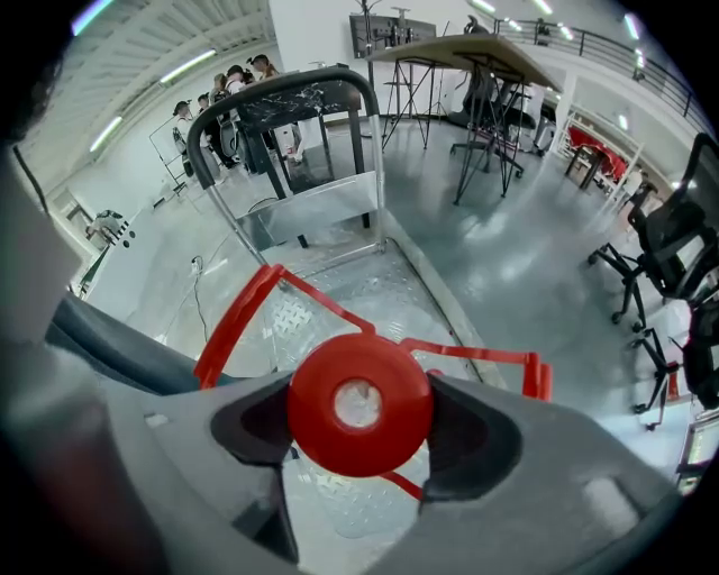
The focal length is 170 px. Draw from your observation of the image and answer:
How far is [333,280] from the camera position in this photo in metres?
0.724

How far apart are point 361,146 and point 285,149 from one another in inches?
36.65

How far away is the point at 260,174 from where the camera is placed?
6.412 feet

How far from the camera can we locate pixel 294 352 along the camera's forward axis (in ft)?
1.909

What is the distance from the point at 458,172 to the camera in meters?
0.959

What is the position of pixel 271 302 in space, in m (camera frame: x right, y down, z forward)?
(-0.397, 0.057, 0.696)

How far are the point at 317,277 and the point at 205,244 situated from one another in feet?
5.295

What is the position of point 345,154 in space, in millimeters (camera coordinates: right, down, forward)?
(-133, -1122, 1186)

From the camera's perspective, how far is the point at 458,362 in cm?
51.3

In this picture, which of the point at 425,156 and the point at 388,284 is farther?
the point at 425,156

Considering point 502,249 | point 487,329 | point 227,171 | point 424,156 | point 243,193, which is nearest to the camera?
point 487,329

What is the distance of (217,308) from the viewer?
0.990 m

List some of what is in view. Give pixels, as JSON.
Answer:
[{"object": "red cap", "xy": [360, 404]}]

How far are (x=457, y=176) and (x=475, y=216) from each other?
1.487 feet

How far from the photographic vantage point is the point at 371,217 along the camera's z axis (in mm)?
1064

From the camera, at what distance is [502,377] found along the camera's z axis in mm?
377

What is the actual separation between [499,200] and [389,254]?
788mm

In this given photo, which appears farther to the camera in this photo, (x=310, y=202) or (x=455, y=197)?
(x=455, y=197)
